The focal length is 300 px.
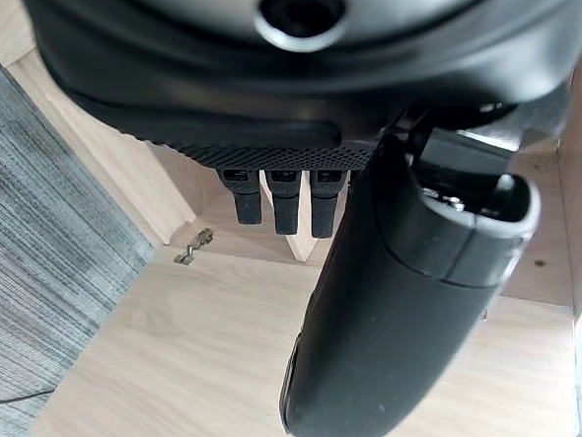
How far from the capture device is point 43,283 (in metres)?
0.619

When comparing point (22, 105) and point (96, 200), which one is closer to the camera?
point (22, 105)

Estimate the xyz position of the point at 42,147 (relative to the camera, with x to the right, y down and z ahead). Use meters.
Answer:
(-0.457, -0.131, 0.590)

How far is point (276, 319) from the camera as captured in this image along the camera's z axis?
46.2 centimetres

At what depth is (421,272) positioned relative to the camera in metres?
0.057

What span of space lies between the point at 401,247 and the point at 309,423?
6.5 centimetres

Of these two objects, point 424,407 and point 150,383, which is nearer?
point 424,407

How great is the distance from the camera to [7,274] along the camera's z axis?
57.5 centimetres

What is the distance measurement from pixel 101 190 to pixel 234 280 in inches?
14.44

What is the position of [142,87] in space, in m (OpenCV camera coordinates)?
(-0.026, -0.023, 0.055)

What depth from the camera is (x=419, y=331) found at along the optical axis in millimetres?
63

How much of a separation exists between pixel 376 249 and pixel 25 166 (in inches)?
28.41

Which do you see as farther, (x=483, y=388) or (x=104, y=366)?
(x=104, y=366)

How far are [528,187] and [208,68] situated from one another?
63 mm

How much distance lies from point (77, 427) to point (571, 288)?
0.732m

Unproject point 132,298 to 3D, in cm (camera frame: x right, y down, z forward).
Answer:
(-31.7, 16.1, 62.7)

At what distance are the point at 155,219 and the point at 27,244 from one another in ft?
0.718

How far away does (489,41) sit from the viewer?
0.041 meters

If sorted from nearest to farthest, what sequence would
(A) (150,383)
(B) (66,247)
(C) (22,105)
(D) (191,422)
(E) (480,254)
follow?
(E) (480,254) < (D) (191,422) < (A) (150,383) < (C) (22,105) < (B) (66,247)

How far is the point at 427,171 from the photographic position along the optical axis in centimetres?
5.7

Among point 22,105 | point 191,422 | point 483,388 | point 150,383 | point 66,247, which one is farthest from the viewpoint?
point 66,247

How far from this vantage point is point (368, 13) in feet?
0.138

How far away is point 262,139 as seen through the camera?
66mm
